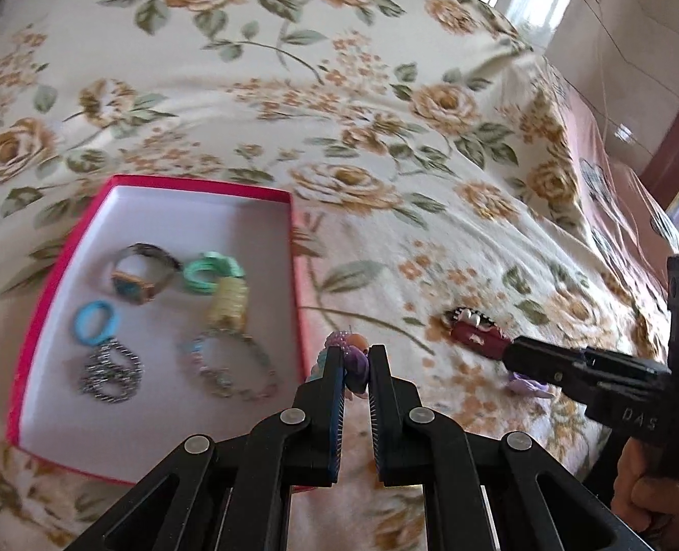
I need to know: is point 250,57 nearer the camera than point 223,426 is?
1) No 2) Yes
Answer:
1) No
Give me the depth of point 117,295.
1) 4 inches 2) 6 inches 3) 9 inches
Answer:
3) 9 inches
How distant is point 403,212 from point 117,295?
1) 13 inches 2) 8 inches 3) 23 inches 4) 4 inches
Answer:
1) 13 inches
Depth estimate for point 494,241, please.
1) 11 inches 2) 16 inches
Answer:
2) 16 inches
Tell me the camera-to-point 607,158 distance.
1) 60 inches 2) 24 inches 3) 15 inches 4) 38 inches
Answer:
4) 38 inches
